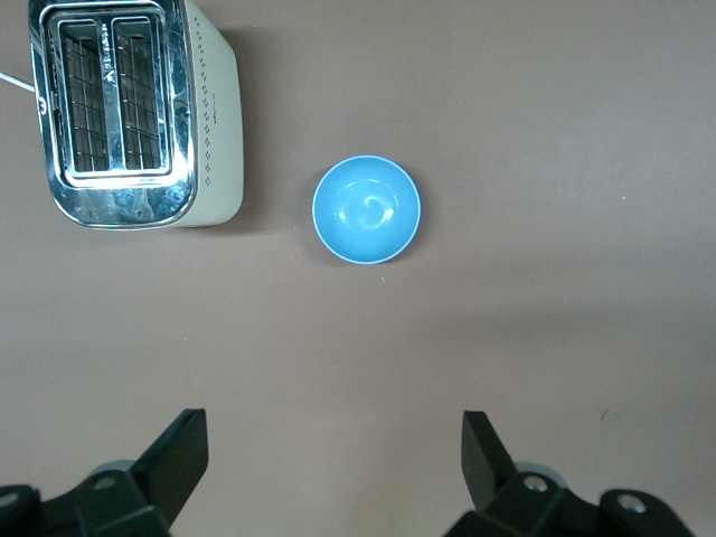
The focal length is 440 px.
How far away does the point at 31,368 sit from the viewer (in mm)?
639

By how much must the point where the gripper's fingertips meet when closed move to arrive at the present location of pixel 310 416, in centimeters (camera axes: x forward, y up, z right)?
(46.8, -14.7, -6.4)

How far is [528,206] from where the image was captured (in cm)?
58.6

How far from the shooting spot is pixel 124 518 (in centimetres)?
9.0

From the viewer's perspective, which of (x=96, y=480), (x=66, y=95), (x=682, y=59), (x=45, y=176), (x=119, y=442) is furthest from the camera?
(x=119, y=442)

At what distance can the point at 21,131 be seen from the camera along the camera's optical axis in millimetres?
599

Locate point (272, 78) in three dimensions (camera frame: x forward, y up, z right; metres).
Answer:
(0.577, 0.260, -0.119)

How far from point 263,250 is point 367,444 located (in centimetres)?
32.1

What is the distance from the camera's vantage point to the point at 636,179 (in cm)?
57.6

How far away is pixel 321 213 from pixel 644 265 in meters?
0.446

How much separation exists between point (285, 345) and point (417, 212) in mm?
264

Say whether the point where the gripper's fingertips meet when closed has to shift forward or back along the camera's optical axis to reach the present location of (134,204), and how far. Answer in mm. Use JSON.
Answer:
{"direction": "forward", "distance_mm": 268}

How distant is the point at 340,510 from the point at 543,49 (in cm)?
70.8

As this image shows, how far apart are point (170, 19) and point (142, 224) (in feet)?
0.642

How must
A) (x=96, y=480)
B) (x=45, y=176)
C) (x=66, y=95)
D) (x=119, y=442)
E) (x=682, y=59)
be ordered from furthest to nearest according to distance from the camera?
(x=119, y=442), (x=45, y=176), (x=682, y=59), (x=66, y=95), (x=96, y=480)

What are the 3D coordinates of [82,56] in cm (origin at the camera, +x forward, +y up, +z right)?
(44.2, 22.3, -28.7)

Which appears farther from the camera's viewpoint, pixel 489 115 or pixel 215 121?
pixel 489 115

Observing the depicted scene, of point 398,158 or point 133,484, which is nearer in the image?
point 133,484

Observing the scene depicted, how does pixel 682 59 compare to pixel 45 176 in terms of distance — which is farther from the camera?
pixel 45 176

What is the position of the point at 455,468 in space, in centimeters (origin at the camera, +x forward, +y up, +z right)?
(63.4, -28.6, 13.9)

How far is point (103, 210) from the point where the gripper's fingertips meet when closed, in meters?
0.391

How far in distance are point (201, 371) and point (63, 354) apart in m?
0.209

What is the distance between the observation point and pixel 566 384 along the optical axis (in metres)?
0.613

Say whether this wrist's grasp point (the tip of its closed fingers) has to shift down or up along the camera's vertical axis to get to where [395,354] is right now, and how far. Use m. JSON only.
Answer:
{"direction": "down", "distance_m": 0.052}

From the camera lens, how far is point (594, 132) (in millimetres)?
570

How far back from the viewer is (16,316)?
630 mm

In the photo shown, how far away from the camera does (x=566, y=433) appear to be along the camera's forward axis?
0.622 m
